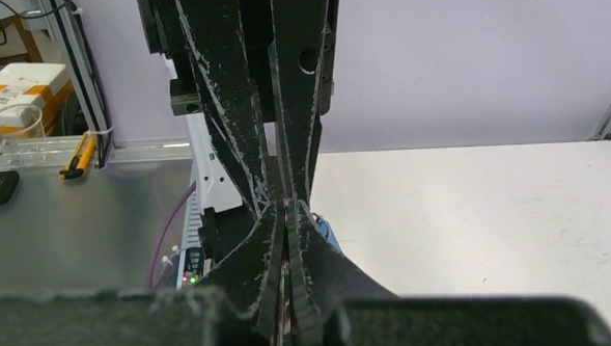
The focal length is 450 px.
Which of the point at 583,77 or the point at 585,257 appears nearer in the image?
the point at 585,257

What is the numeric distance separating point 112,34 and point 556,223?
77.9 cm

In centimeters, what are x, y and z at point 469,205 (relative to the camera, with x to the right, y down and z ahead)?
(27.3, 5.3, 75.9)

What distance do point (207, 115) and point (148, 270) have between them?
539 mm

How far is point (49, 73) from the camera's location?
1.281 metres

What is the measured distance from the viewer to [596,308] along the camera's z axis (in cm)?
62.5

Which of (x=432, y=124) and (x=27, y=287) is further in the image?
(x=432, y=124)

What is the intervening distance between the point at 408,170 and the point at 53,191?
2.053 ft

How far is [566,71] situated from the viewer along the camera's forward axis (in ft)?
2.743

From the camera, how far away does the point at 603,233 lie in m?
0.722

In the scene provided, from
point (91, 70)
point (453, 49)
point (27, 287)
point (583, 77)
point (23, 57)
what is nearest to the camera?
point (27, 287)

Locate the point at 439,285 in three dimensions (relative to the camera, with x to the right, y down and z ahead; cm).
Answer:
(18.8, 15.8, 64.4)

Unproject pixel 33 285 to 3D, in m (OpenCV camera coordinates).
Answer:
(-0.387, 0.159, 0.625)

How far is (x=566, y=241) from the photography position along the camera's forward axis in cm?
70.8

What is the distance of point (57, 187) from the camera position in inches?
30.08

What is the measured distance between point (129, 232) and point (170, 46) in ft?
1.941

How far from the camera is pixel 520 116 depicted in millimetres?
902

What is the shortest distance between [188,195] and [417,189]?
1.292 ft

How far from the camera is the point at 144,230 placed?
70.2 centimetres

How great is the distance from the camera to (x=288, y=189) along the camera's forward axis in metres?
0.166

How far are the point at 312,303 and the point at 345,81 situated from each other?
769 millimetres

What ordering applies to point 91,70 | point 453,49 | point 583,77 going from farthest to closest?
point 583,77
point 453,49
point 91,70

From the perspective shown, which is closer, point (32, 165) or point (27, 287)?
point (27, 287)
